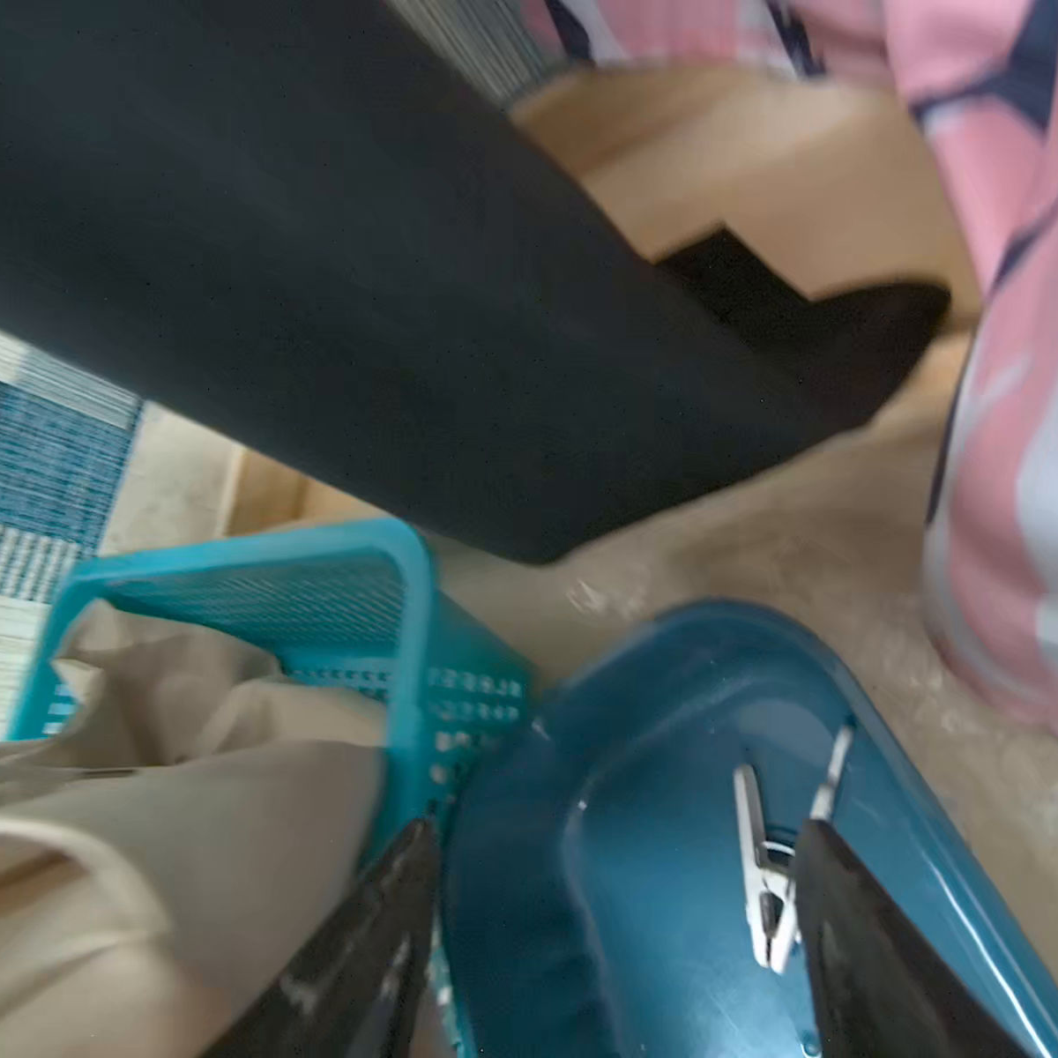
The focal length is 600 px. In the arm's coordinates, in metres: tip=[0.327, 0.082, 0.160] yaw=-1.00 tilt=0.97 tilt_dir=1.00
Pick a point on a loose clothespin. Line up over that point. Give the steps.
Loose clothespin: pixel (764, 870)
Where the gripper would land: (832, 821)
Error right in the image ~ -0.024 m
Error up in the image ~ -0.015 m
Image right, in the arm's axes = (cos(yaw), sin(yaw)) = (cos(-1.00), sin(-1.00)) = (0.540, -0.841)
Image up, in the arm's axes = (-sin(yaw), cos(yaw)) = (0.841, 0.540)
Move = error right * image right + error up * image up = -0.024 * (0.540, -0.841) + (-0.015) * (0.841, 0.540) = (-0.026, 0.012) m
New position = tip + move = (0.327, 0.082) + (-0.026, 0.012) = (0.301, 0.094) m
Length of the move = sqrt((-0.026)**2 + 0.012**2) = 0.029 m
Lined up already (within 0.02 m)? 0.029 >= 0.02, so no
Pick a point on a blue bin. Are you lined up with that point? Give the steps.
Blue bin: pixel (675, 659)
Where the gripper would land: (832, 821)
Error right in the image ~ -0.040 m
Error up in the image ~ 0.051 m
Image right, in the arm's axes = (cos(yaw), sin(yaw)) = (cos(-1.00), sin(-1.00)) = (0.540, -0.841)
Image up, in the arm's axes = (-sin(yaw), cos(yaw)) = (0.841, 0.540)
Move = error right * image right + error up * image up = -0.040 * (0.540, -0.841) + 0.051 * (0.841, 0.540) = (0.021, 0.061) m
New position = tip + move = (0.327, 0.082) + (0.021, 0.061) = (0.348, 0.143) m
Length of the move = sqrt(0.021**2 + 0.061**2) = 0.065 m
Lined up (within 0.02 m)? 0.065 >= 0.02, so no
